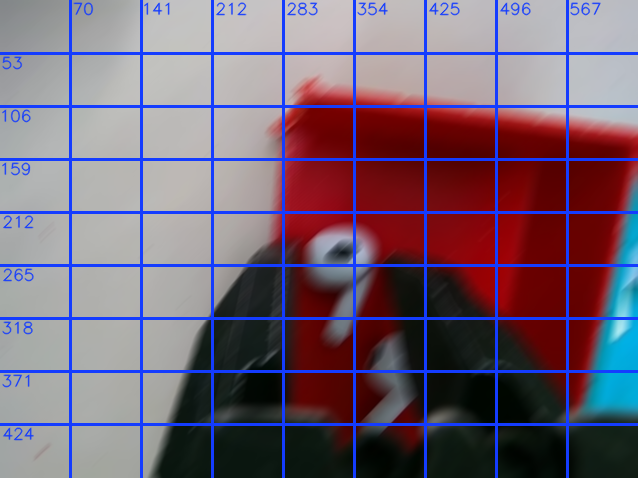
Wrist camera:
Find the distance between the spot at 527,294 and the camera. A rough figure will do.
It's roughly 4 inches from the lens.
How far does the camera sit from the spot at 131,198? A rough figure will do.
About 4 inches.
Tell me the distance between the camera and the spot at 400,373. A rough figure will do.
It's about 4 inches away.
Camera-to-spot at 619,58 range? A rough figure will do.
4 inches or so.
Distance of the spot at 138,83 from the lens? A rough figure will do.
It's about 4 inches away.
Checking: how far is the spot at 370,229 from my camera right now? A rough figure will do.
Somewhere near 4 inches.
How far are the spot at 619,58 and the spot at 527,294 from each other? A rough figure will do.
About 3 inches apart.
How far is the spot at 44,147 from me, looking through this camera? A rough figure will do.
It's roughly 4 inches from the lens.
